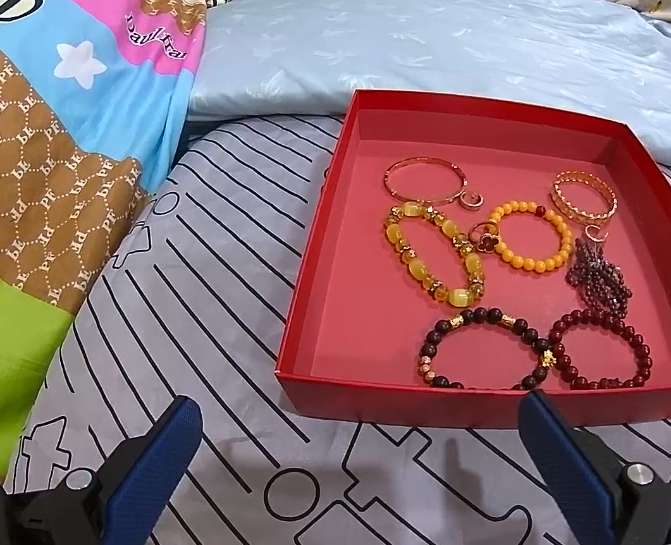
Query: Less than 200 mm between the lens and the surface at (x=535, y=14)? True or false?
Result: false
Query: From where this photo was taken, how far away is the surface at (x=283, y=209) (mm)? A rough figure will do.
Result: 274
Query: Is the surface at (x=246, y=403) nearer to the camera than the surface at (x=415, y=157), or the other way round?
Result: surface at (x=246, y=403)
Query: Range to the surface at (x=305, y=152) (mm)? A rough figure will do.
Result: 318
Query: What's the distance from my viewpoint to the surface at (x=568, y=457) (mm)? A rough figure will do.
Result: 71
